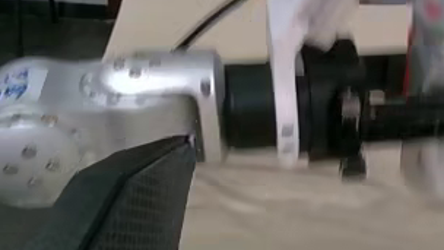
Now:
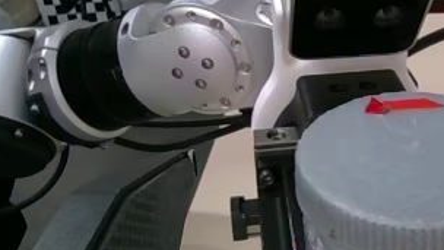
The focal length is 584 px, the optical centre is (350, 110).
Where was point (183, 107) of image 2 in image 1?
moved
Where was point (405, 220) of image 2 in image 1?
moved
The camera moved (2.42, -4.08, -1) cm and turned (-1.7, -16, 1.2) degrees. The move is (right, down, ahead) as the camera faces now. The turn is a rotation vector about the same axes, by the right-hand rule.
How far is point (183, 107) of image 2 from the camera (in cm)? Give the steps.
Match in image 1: it moved, so can't triangulate
Depth ~ 28.3 cm
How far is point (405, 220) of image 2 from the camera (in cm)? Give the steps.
Match in image 1: it moved, so can't triangulate
Depth ~ 9.0 cm
